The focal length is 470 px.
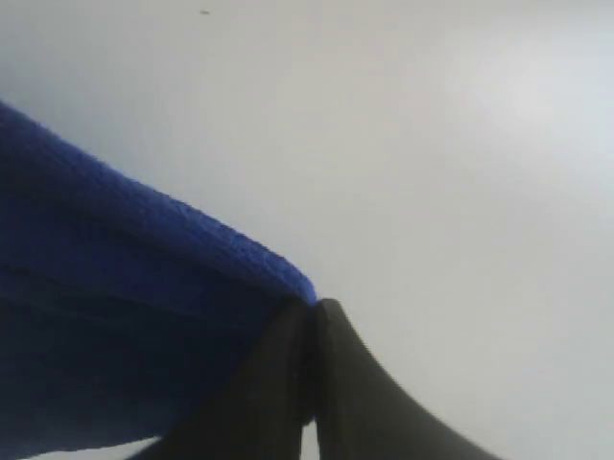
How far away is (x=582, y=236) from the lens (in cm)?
23.1

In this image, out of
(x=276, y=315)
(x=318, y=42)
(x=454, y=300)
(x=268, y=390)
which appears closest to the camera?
(x=268, y=390)

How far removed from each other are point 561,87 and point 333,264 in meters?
0.123

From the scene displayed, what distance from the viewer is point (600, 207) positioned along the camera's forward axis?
229 millimetres

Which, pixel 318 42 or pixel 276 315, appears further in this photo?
pixel 318 42

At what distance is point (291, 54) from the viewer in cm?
17.2

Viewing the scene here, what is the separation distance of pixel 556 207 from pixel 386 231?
0.280 ft

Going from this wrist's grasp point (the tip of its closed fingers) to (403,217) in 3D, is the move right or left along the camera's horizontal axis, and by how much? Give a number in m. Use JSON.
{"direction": "right", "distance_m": 0.040}

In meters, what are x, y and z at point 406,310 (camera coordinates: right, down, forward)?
(0.046, 0.046, 0.216)

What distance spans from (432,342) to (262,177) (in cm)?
11.5

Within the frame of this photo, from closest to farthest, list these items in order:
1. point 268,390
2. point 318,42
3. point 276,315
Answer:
point 268,390, point 276,315, point 318,42

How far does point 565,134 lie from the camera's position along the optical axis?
8.34 inches

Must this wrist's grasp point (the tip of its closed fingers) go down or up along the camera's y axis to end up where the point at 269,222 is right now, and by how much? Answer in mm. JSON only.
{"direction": "up", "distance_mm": 29}

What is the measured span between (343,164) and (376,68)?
0.126 ft

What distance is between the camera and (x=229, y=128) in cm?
17.4

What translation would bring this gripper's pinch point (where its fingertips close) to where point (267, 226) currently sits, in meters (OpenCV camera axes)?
(-0.017, -0.027, 0.068)

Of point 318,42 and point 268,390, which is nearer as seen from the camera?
point 268,390

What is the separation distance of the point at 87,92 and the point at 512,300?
0.671 ft

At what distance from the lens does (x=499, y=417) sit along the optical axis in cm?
24.9

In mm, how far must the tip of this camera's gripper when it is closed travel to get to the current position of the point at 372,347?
104

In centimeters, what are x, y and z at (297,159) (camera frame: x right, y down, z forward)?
(-0.3, -2.0, 18.4)

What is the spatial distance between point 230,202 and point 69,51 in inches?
2.87

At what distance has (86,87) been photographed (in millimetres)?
158

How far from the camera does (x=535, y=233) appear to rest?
223 millimetres

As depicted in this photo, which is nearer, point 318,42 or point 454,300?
point 318,42

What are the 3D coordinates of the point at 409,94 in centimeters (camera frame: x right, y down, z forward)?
(4.1, -4.6, 18.8)

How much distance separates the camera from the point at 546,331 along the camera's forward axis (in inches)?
9.51
